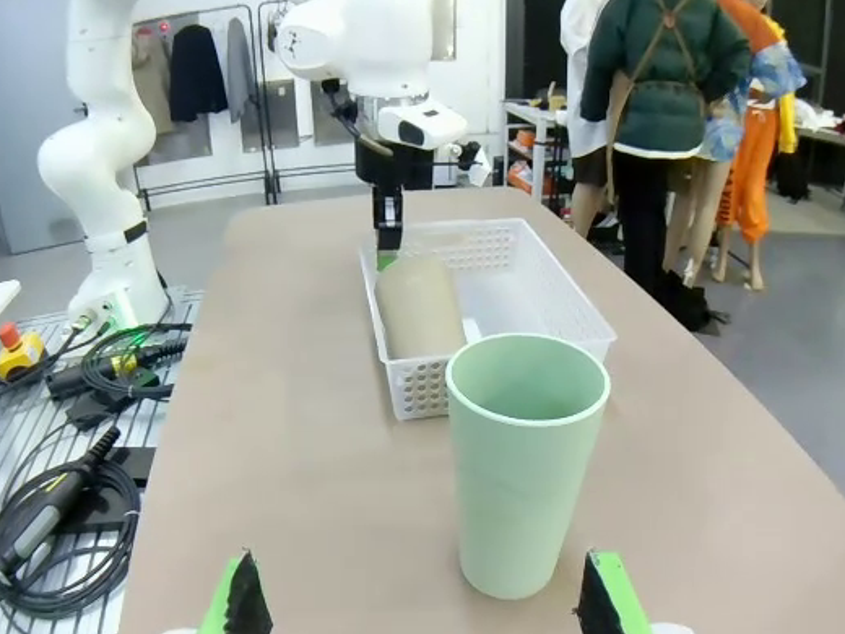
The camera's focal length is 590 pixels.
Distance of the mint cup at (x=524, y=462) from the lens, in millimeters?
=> Measured from the camera, the mint cup at (x=524, y=462) is 289 millimeters away.
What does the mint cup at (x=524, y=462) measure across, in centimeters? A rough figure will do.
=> The estimated width of the mint cup at (x=524, y=462) is 7 centimeters.
